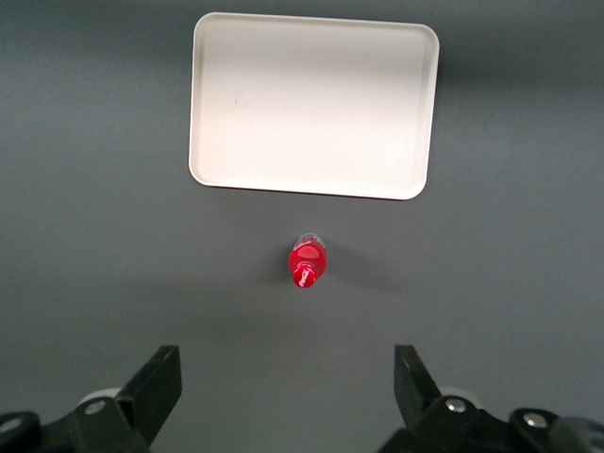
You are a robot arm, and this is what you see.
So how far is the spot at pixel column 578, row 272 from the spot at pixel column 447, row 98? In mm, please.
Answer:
About 353 mm, straight-line.
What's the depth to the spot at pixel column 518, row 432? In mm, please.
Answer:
Roughly 86 mm.
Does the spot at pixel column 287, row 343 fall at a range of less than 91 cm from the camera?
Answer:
yep
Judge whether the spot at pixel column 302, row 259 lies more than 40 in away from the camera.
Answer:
nope
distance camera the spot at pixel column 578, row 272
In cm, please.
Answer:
It's 58.5 cm away.
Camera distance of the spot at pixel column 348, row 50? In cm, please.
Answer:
It's 55.3 cm away.
